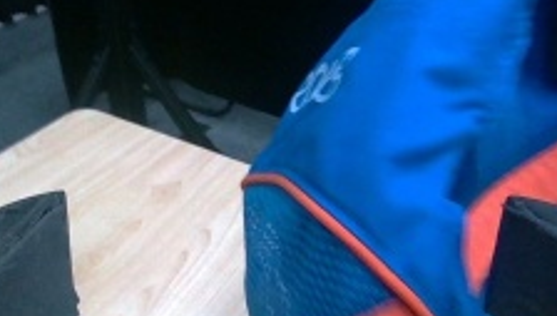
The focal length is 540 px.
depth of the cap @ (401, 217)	4.1 in
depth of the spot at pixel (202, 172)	21.5 in
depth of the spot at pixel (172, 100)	60.8 in
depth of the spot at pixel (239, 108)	73.5 in
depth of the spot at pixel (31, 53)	84.4 in
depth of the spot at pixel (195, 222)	18.9 in
